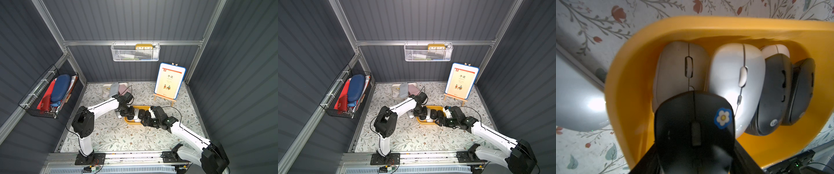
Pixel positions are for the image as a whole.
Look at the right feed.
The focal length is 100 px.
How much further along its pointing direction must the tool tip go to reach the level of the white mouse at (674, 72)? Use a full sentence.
Moving straight along its axis, the tool tip reaches the level of the white mouse at (674, 72) after 0.6 inches.

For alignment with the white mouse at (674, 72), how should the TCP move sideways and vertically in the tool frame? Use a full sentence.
Getting the TCP in line with the white mouse at (674, 72) takes 0.7 inches to the left and 2.4 inches up.

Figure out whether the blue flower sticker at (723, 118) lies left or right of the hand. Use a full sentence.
Relative to my fingers, the blue flower sticker at (723, 118) is on my right.

